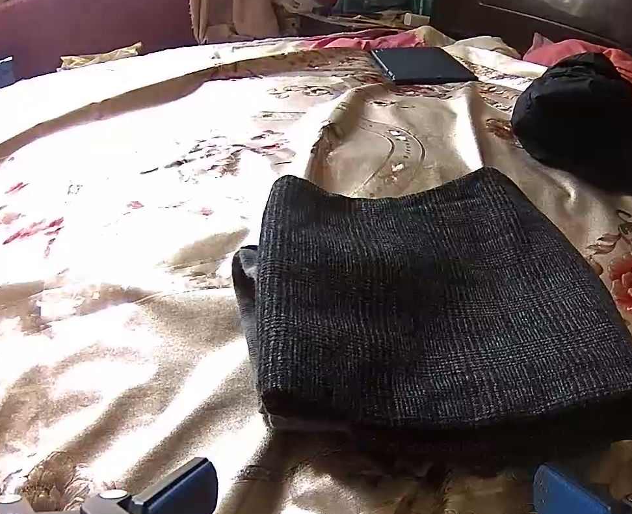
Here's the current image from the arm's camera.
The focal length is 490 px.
Which is at a greater distance from the camera, point (x=298, y=128) or the point at pixel (x=424, y=66)?
The point at pixel (x=424, y=66).

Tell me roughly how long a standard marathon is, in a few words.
about 42 kilometres

Which is the more faraway one, the floral gold bedspread at pixel (x=47, y=290) or point (x=601, y=228)?
Point (x=601, y=228).

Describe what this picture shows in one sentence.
A folded dark patterned cloth lies on a shiny, floral-printed bedspread in bright sunlight, with a few other items farther back and blue-tipped gripper jaws at the bottom edge.

I'd like the distance from the camera to point (x=114, y=401).
23.2 centimetres.

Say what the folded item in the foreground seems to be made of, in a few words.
woven fabric

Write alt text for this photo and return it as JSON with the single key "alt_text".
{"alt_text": "A folded dark grey plaid cloth on a sunlit floral bedspread, with a flat dark object and a black bundle behind it"}

